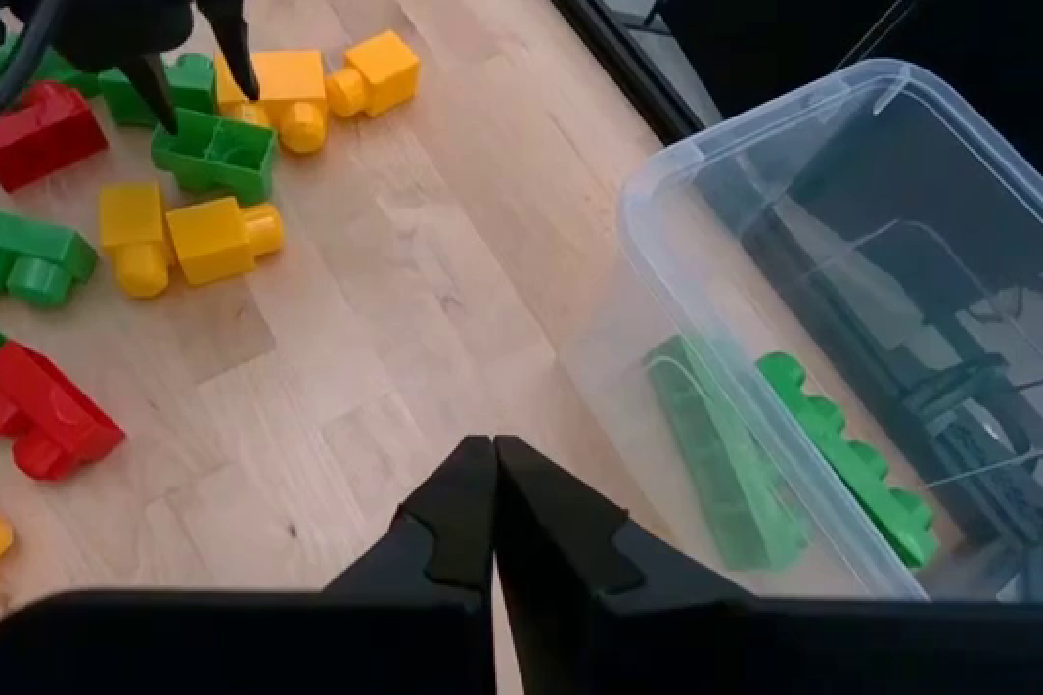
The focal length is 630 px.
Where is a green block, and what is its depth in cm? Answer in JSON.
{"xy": [26, 257], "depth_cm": 31.9}
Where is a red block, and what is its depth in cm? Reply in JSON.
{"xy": [30, 408], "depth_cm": 28.9}
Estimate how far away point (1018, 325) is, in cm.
28.8
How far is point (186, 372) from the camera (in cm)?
33.6
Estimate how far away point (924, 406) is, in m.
0.35
